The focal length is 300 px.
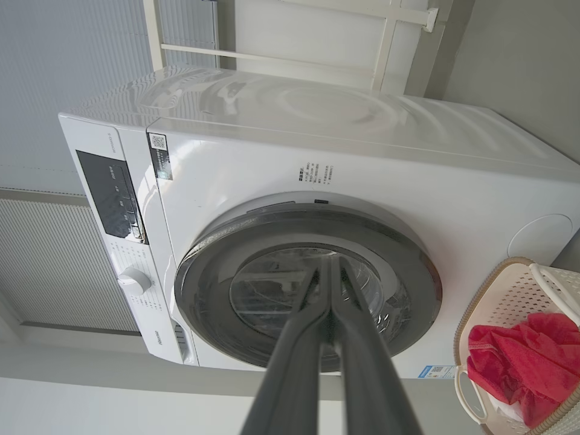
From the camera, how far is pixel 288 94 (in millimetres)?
584

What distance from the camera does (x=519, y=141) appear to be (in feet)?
1.56

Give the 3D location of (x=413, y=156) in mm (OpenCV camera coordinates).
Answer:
(168, -83, 391)

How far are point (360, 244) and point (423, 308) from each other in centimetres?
18.3

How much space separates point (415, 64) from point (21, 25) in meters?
1.34

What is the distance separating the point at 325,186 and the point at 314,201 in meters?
0.03

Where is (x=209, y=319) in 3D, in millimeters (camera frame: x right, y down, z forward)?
(-141, 181, 540)

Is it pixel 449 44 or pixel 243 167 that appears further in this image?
pixel 449 44

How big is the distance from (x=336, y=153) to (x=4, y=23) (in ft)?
4.25

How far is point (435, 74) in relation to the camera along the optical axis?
101.8cm

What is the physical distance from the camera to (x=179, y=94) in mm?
525

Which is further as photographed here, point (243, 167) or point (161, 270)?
point (161, 270)

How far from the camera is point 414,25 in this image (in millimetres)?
983

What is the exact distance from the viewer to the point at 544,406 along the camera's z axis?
35.2 cm

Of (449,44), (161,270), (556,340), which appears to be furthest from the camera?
(449,44)

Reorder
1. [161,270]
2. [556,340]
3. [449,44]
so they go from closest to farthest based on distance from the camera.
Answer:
[556,340], [161,270], [449,44]

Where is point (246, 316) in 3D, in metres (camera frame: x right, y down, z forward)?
(-0.081, 0.189, 0.576)

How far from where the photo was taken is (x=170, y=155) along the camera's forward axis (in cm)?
41.5

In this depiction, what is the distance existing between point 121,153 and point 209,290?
245 millimetres

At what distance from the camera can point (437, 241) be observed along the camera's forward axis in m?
0.45

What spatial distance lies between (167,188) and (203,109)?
13.6cm

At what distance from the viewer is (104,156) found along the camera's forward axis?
0.42 metres
